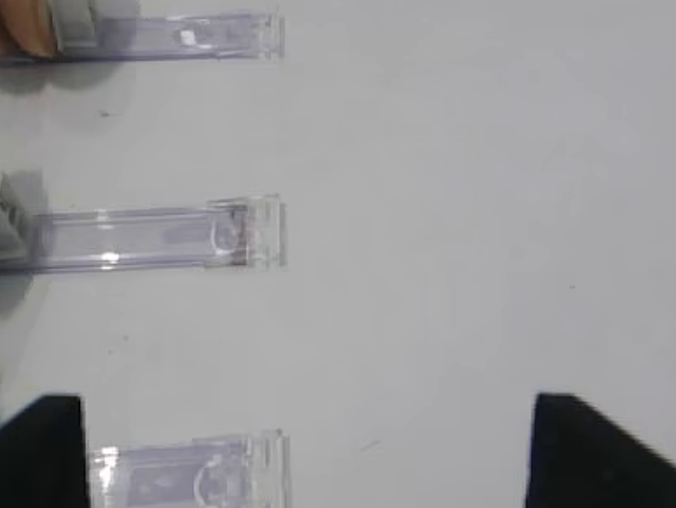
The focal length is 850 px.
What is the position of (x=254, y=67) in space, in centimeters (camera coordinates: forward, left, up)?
(47.2, 4.6, 10.3)

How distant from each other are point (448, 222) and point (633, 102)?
135 mm

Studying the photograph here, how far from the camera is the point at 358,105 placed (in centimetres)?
45.6

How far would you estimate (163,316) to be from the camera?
37.1 centimetres

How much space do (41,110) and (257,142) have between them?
0.116m

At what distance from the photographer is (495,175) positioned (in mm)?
428

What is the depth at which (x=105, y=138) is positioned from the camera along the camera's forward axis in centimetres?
43.6

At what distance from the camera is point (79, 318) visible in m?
0.369

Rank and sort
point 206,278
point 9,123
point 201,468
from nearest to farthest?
1. point 201,468
2. point 206,278
3. point 9,123

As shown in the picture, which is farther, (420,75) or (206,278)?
(420,75)

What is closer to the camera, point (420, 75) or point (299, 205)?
point (299, 205)

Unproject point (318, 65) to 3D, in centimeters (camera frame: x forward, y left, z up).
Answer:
(47.5, 1.1, 10.4)

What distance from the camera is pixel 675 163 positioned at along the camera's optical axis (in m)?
0.438

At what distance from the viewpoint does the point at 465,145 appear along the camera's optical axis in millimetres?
440

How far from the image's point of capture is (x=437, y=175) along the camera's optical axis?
0.427m

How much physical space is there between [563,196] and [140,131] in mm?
216

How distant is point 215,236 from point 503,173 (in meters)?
0.147

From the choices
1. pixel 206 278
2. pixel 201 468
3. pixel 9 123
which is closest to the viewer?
pixel 201 468

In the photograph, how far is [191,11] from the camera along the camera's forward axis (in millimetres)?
501

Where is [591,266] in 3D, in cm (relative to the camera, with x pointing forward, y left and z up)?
(39.6, -11.6, -0.6)

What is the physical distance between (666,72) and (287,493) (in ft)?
1.037

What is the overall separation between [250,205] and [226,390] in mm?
101
